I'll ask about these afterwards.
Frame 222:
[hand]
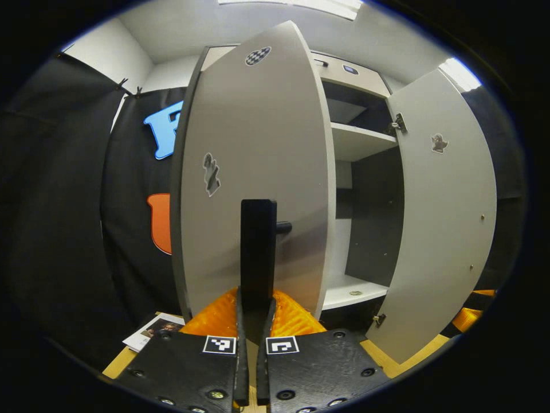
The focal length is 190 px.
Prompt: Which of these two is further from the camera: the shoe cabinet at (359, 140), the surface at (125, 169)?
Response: the surface at (125, 169)

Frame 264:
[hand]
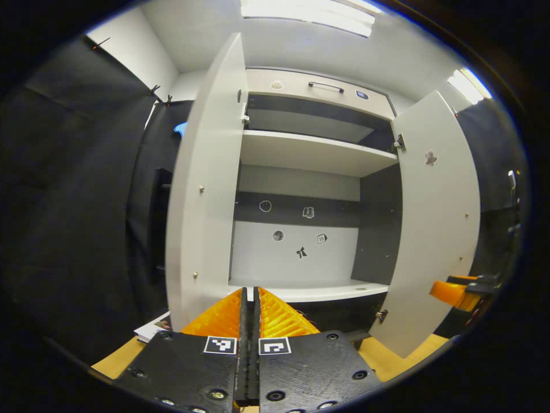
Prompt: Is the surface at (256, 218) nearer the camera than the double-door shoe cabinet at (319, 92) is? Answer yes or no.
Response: no

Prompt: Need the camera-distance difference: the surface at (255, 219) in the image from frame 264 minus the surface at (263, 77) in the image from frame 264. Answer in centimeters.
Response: roughly 13.2 cm

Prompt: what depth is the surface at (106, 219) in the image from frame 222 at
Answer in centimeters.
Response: roughly 46.8 cm

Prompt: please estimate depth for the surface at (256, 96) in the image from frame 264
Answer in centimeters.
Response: roughly 28.5 cm

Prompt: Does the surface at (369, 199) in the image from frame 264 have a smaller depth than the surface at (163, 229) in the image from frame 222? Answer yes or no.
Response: yes

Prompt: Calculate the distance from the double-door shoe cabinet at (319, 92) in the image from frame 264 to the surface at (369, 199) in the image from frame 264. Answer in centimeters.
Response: roughly 29.2 cm

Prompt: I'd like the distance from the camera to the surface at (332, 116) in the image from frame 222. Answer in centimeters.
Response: roughly 36.9 cm

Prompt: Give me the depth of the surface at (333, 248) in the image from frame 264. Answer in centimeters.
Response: roughly 42.5 cm

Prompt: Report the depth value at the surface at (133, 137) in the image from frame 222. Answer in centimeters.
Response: roughly 48.5 cm

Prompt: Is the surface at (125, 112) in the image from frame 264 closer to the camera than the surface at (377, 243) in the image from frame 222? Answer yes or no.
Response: no

